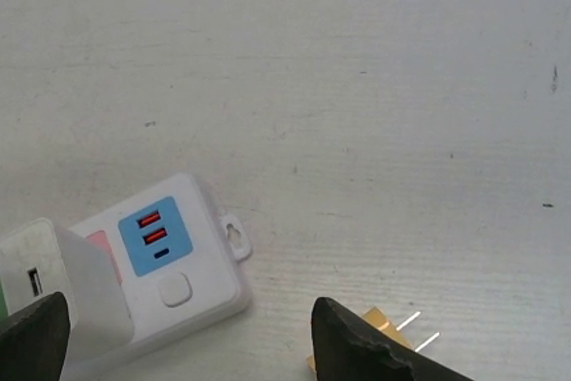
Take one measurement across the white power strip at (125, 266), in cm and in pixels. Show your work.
Real size ≈ 7.8 cm
Edges: (102, 213), (159, 345)
Size in the image = sqrt((159 - 102)^2 + (345 - 213)^2) = 144 px
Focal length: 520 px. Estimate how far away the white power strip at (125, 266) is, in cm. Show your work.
Depth = focal length * real size / size in the image = 520 * 7.8 / 144 = 28.2 cm
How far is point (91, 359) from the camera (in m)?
0.259
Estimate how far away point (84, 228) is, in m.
0.286
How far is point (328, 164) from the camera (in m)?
0.290
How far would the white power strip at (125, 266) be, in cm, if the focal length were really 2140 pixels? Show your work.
Depth = focal length * real size / size in the image = 2140 * 7.8 / 144 = 115.9 cm
